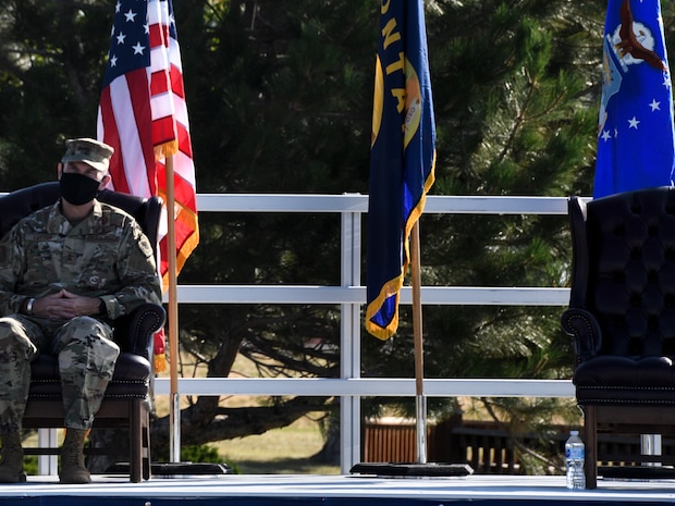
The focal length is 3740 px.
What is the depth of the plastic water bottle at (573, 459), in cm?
1418.7
